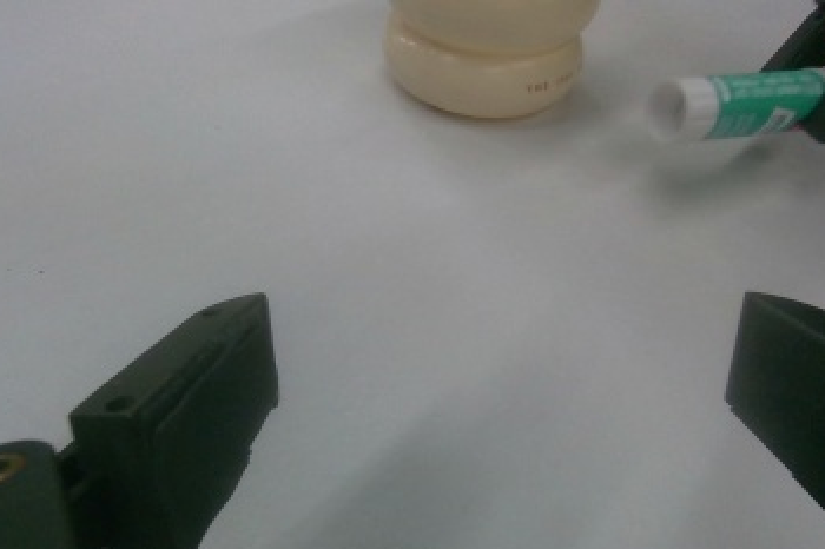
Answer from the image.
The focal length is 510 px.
The camera's distance to the glue stick at [722, 107] comes out to 20 centimetres.
The physical width of the glue stick at [722, 107] comes out to 2 centimetres.
A ruler laid along the glue stick at [722, 107] would read about 7 centimetres.
